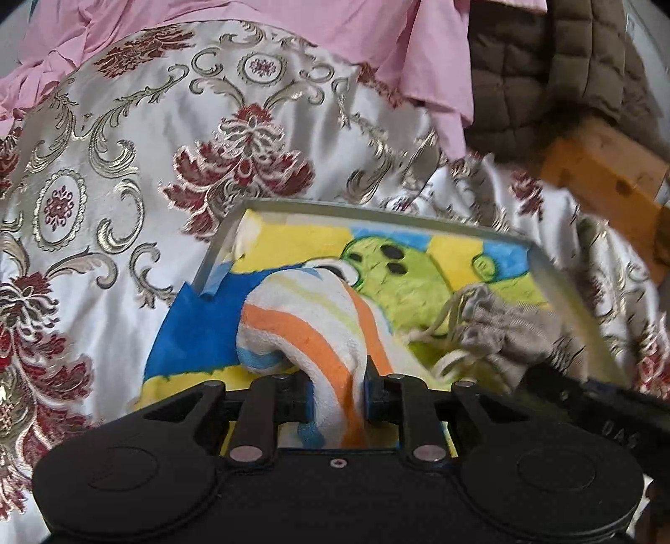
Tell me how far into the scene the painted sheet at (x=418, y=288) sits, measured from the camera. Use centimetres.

29.2 cm

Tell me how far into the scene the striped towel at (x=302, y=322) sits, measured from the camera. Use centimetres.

12.8 cm

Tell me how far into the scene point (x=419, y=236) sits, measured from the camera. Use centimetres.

33.9 cm

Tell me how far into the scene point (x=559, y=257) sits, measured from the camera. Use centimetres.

34.4 cm

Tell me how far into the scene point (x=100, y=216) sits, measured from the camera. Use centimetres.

23.3 cm

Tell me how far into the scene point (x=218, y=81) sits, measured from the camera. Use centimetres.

30.1 cm

